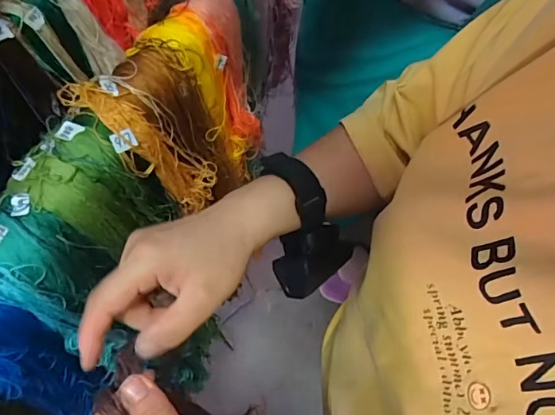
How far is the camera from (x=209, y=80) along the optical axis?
1.832ft

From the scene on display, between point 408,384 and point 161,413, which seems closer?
point 161,413

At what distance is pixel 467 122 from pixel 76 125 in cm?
36.9

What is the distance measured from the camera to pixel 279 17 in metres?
0.694

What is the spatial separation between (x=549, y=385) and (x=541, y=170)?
10.0cm

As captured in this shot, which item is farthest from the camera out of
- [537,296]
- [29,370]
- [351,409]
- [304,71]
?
[304,71]

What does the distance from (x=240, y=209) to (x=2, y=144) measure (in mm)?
378

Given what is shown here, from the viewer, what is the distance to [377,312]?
30.2cm

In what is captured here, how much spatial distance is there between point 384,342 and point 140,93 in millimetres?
356

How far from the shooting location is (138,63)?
0.491 meters

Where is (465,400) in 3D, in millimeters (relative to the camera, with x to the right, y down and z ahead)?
(96, 98, 226)

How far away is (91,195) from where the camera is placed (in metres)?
0.434

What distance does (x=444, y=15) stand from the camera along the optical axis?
482mm

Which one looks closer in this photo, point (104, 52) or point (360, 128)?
point (360, 128)

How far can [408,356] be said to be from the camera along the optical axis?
267mm

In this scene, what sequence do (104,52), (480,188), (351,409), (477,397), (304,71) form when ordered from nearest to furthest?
(477,397) → (480,188) → (351,409) → (104,52) → (304,71)

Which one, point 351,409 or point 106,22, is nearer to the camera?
point 351,409

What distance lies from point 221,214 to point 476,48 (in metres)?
0.197

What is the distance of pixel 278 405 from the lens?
1.279m

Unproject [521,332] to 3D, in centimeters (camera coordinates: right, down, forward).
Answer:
(11.4, 5.8, 20.7)

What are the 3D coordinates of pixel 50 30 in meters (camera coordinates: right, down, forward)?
(-0.278, -0.217, 0.546)

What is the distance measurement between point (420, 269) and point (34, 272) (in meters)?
0.335

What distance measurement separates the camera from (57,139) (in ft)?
1.436
